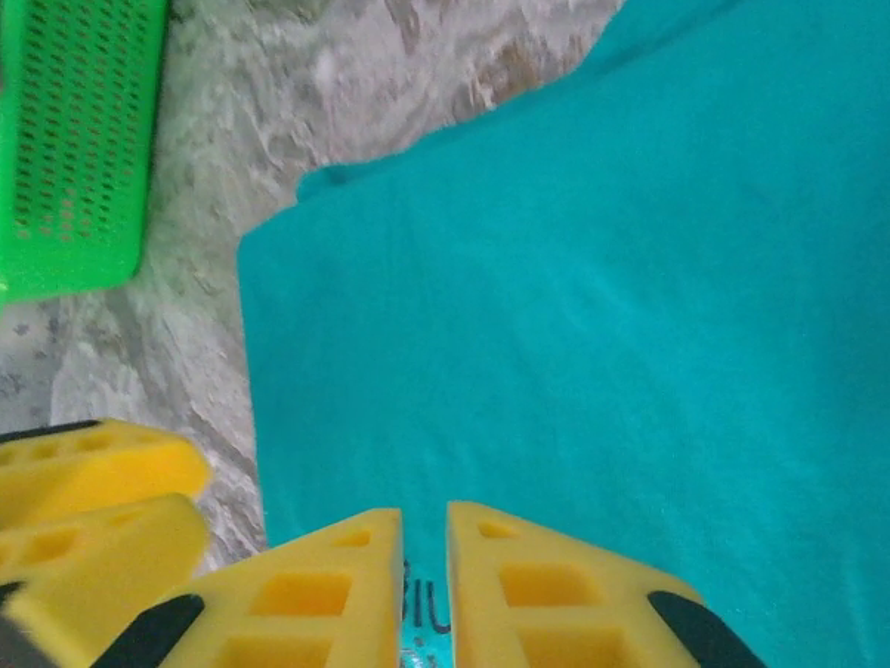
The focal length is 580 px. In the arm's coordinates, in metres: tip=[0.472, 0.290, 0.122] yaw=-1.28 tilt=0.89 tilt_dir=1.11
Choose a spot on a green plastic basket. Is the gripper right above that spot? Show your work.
Green plastic basket: at (71, 121)
Going straight down, the gripper lands at: (660, 460)
Offset right in the picture ≈ -0.315 m
Offset up in the picture ≈ 0.187 m
Picture right, in the arm's axes = (cos(yaw), sin(yaw)) = (cos(-1.28), sin(-1.28)) = (0.287, -0.958)
Picture up, in the arm's axes = (-sin(yaw), cos(yaw)) = (0.958, 0.287)
Move = offset right × picture right + offset up × picture up = -0.315 × (0.287, -0.958) + 0.187 × (0.958, 0.287) = (0.089, 0.355) m
Goal = tip + move = (0.472, 0.290) + (0.089, 0.355) = (0.561, 0.645) m
Length of the move = √(0.089² + 0.355²) = 0.366 m
Lined up (within 0.02 m)? 0.366 ≥ 0.02, so no
